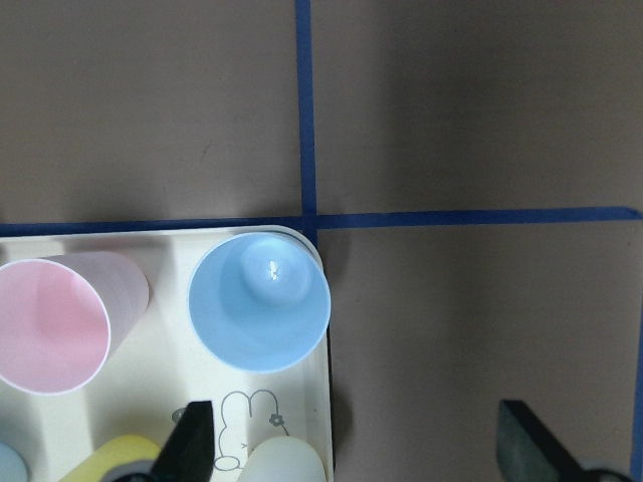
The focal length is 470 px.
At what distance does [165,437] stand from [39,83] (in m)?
0.27

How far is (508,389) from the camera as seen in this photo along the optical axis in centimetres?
34.2

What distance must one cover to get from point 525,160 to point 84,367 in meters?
0.31

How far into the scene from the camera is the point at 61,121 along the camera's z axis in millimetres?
317

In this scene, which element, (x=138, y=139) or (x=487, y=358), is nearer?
(x=138, y=139)

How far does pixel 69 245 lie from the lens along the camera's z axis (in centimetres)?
32.6

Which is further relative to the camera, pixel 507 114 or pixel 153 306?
pixel 153 306

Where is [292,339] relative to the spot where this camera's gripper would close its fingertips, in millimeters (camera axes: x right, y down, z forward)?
(-31, 1, 119)

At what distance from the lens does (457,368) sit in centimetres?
34.0

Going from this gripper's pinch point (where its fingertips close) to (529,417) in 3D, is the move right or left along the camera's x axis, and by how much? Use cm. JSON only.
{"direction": "right", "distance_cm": 4.6}

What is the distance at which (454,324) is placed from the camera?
33.5 centimetres

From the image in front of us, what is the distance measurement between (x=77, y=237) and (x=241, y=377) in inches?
5.96

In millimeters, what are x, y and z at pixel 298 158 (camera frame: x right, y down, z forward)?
(-17, -58, 319)

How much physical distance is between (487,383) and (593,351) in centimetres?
7.9

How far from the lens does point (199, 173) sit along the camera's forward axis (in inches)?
12.64

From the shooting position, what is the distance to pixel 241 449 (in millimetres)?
351

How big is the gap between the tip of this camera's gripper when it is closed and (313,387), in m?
0.19

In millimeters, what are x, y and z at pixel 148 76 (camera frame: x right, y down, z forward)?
(-118, -111, 312)

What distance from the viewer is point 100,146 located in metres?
0.32

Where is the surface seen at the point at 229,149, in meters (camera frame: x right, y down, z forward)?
(-0.064, -0.064, 0.318)

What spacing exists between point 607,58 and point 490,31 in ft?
0.26

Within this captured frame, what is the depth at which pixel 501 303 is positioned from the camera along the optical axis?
332 mm

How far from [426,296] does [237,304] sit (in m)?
0.13

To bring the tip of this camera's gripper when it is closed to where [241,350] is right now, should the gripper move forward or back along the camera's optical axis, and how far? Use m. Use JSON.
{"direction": "forward", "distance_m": 0.110}
